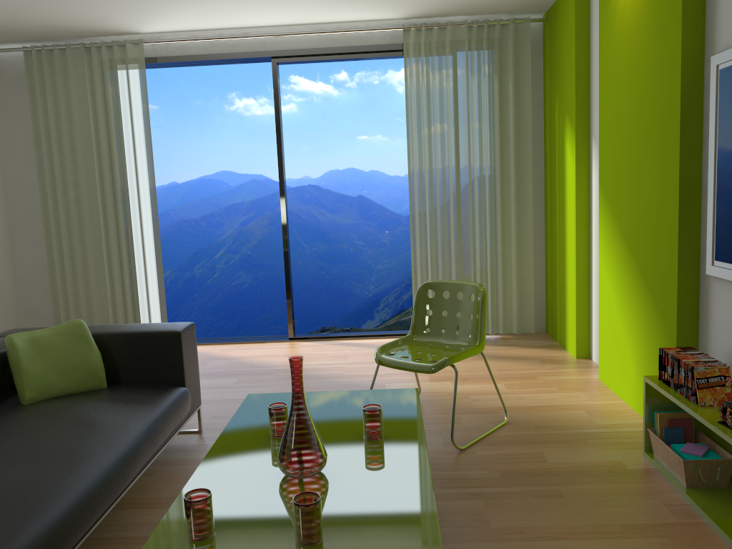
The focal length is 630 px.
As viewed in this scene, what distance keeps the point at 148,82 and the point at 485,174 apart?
750 cm

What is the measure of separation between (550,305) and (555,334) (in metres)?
0.28

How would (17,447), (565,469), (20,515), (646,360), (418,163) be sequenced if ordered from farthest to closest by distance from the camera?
1. (418,163)
2. (646,360)
3. (565,469)
4. (17,447)
5. (20,515)

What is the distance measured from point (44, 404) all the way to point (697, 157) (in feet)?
10.3

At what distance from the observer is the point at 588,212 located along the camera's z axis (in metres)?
4.48

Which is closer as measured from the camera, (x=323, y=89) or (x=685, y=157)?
(x=685, y=157)

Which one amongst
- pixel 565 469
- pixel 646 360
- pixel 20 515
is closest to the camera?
pixel 20 515

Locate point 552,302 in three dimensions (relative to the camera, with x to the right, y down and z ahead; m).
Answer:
(1.54, 0.23, 5.23)

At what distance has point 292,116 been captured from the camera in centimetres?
1138

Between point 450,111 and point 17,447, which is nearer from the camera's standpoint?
point 17,447

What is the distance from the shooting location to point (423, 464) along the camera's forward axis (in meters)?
2.15

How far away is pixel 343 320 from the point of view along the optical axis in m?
11.9

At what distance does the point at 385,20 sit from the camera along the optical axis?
16.7 feet

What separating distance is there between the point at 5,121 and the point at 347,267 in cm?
699

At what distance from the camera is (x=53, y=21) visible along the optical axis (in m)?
4.71

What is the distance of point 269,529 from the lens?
1.78 m

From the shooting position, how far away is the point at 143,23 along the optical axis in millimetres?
4853

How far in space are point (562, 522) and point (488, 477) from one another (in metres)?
0.45

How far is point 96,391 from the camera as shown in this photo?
10.1 feet

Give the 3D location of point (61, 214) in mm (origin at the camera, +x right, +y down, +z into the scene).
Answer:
(-2584, -512, 5373)

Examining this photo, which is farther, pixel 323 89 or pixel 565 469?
pixel 323 89

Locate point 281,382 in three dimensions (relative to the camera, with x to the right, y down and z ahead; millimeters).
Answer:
(-586, 744, 4383)

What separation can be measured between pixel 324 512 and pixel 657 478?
162cm
